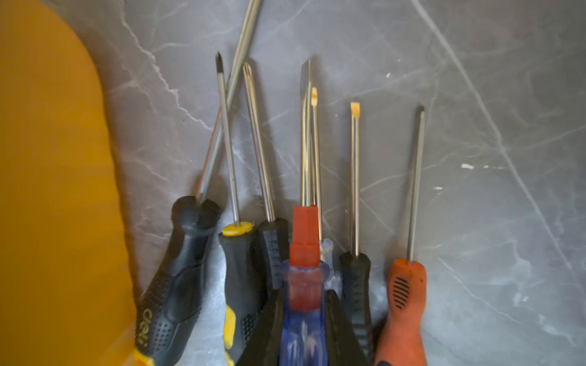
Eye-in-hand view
pixel (x=511, y=219) distance from lens: 10.8 cm.
pixel (x=104, y=190) observed depth: 10.0 cm.
pixel (x=493, y=92) range from camera: 10.0 cm.
pixel (x=524, y=95) depth from viewpoint: 9.9 cm.
